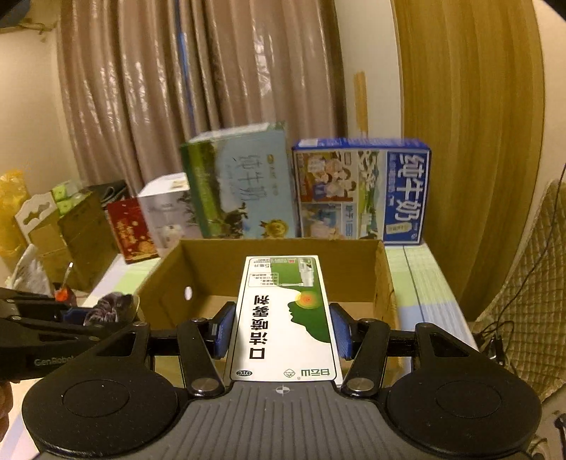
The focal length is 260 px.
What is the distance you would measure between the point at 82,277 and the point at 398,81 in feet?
4.58

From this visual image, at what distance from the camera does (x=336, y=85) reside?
1.15 m

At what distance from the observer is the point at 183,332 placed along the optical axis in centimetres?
8.4

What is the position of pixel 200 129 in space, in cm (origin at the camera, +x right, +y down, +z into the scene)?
(-44.2, -60.7, 125.8)

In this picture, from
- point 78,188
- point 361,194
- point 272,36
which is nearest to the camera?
point 361,194

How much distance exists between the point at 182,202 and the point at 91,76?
5.036 feet

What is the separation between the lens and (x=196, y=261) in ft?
1.46

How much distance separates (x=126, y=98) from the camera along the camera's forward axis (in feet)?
3.87

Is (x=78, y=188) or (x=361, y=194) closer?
(x=361, y=194)

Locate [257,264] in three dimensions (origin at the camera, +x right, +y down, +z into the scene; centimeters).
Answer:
(-1.5, 1.1, 15.1)

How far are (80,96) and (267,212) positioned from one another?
5.755 feet

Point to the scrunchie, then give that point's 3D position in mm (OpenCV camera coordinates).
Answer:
[110, 308], at (-140, 52, 176)

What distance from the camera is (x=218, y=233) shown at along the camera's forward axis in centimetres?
55.0

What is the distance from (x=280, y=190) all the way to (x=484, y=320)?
0.79m

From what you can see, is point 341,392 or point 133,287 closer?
point 341,392

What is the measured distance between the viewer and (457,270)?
70.2 cm

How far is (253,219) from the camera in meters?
0.53

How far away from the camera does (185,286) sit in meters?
0.44
